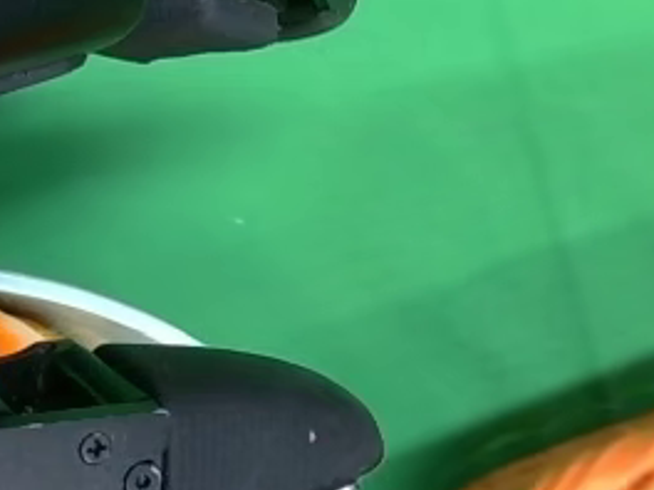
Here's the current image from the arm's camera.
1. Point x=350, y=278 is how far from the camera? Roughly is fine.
0.29 m
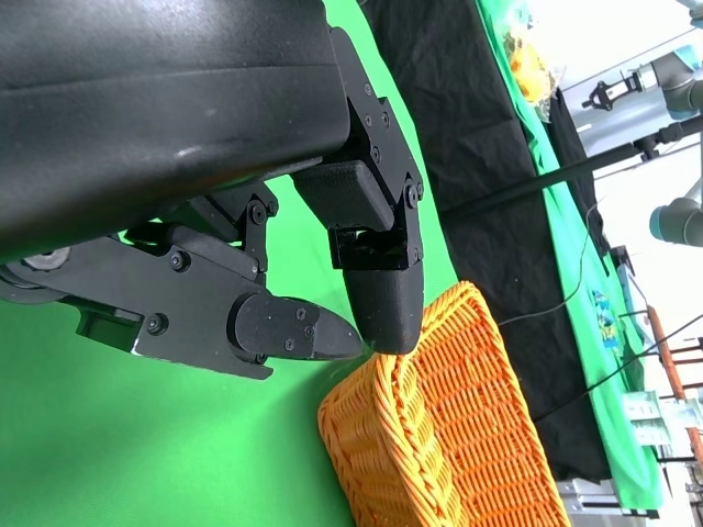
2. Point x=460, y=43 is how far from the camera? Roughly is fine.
0.76 m
